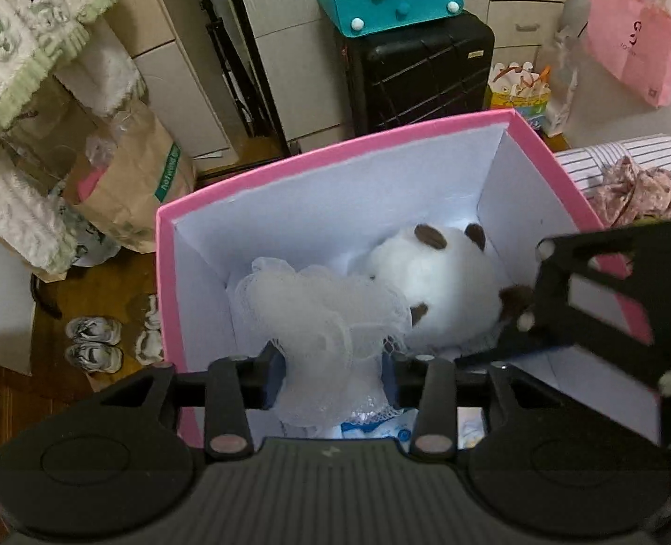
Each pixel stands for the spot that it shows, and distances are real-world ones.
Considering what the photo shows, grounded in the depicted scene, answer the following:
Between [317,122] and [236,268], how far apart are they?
867 mm

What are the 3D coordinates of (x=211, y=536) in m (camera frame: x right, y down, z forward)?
(-0.017, 0.037, 0.036)

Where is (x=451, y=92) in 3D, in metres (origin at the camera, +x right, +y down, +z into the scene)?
(0.275, -0.419, 0.710)

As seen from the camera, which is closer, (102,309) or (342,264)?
(342,264)

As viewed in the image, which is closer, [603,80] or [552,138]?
[603,80]

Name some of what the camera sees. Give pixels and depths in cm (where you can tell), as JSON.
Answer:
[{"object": "black suitcase", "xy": [418, 71], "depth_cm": 63.5}, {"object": "white plush toy", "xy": [438, 276], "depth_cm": 16.9}, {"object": "pink box", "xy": [334, 153], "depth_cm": 16.1}, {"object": "white mesh bath puff", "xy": [325, 314]}, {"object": "teal bag", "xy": [390, 0], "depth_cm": 51.7}]

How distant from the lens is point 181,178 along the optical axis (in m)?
0.839

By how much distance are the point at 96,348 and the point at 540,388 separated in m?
1.131

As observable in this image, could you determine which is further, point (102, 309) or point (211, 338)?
point (102, 309)

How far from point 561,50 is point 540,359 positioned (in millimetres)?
1135

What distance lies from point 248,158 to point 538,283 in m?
1.170

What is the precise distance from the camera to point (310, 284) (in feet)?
0.459

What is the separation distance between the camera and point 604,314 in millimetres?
136

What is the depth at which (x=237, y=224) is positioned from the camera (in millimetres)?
185

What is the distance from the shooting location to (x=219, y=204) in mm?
165

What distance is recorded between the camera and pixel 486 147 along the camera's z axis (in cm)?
18.2

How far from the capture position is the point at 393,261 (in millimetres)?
178

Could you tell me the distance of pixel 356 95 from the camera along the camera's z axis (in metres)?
0.727
